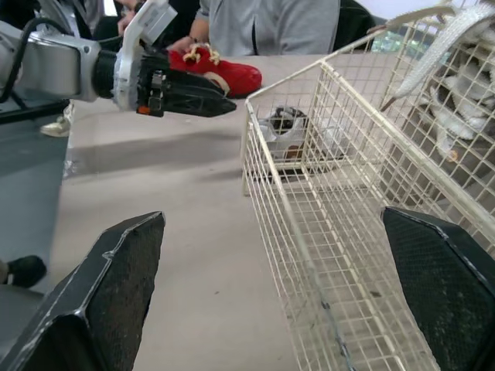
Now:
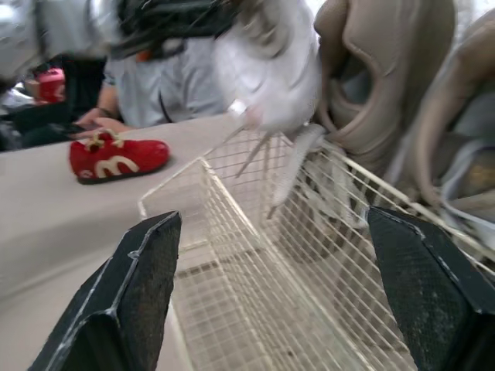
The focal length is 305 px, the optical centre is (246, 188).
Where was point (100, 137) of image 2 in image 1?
[197, 51]
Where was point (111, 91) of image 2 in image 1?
[204, 22]
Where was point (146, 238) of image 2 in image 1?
on the gripper
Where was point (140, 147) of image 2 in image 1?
[234, 69]
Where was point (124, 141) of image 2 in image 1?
[219, 61]
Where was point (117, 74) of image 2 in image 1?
[212, 4]
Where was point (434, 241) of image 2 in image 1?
on the gripper
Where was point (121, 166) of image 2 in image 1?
[214, 84]
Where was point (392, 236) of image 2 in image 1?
on the gripper
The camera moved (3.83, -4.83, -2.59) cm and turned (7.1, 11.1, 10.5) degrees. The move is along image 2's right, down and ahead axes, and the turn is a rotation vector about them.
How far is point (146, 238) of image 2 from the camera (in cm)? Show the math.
In image 1: it moves with the camera, so can't triangulate
Estimated depth ≈ 7.6 cm
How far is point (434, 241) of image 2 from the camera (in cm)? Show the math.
In image 1: it moves with the camera, so can't triangulate
Estimated depth ≈ 7.1 cm
